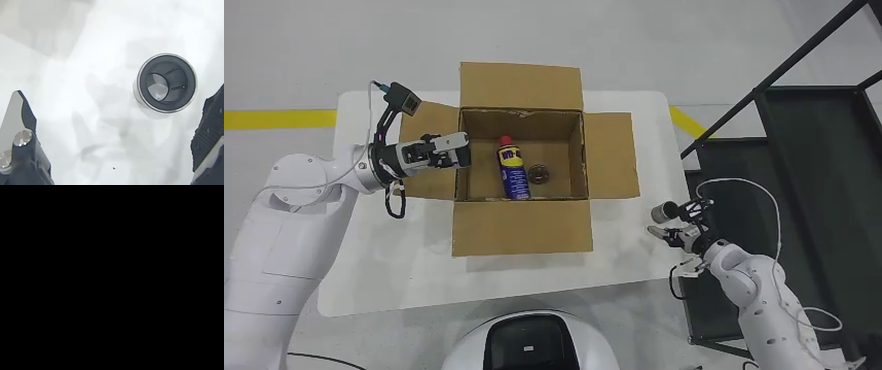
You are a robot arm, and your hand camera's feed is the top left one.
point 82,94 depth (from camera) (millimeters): 232
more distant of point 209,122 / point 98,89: point 98,89
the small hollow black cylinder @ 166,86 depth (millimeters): 221
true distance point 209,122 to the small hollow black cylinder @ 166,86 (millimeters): 137
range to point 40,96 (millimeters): 235
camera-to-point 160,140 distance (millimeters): 224
